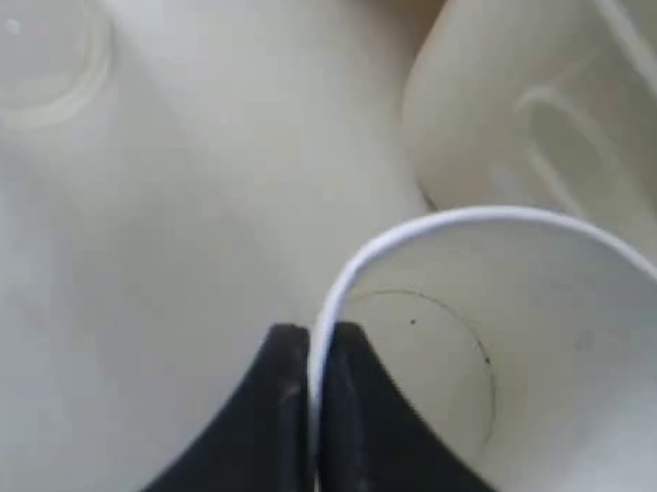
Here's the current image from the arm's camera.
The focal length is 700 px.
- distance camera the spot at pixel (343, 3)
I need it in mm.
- 252mm
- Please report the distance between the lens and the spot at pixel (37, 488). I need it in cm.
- 22.4cm
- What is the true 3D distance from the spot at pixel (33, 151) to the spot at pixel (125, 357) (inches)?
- 3.0in
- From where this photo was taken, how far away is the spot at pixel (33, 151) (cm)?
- 23.3cm
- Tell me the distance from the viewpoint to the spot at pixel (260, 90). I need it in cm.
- 24.5cm
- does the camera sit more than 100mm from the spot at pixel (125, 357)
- yes
